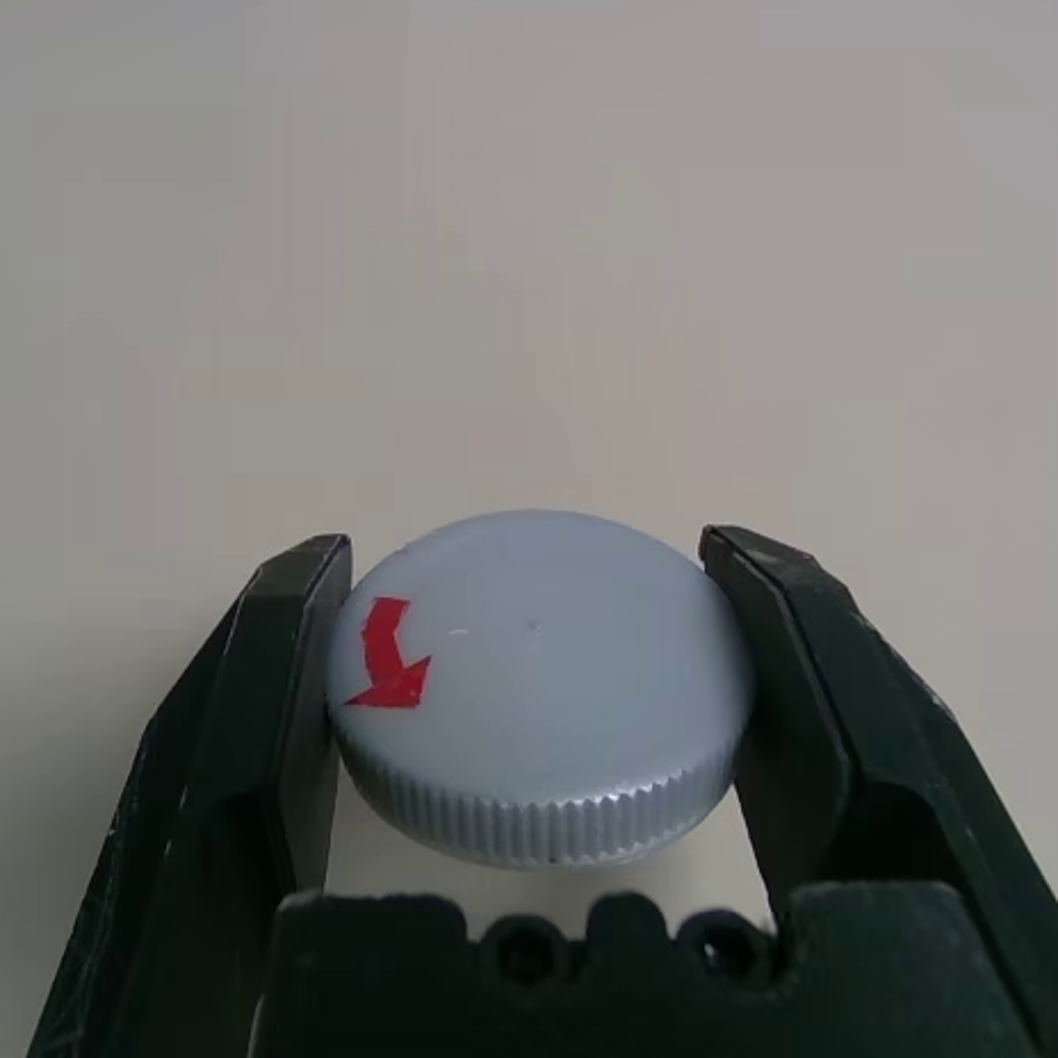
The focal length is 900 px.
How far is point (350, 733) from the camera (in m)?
0.09
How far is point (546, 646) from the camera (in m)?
0.10
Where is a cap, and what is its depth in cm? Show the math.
Position in the image: (536, 680)
Edge pixels: (329, 689), (751, 689)
Apparent size = 751 − 329 = 422 px
Real size ≈ 4.6 cm
Depth = focal length × real size ÷ apparent size = 900 × 4.6 ÷ 422 = 9.8 cm
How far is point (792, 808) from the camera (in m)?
0.09
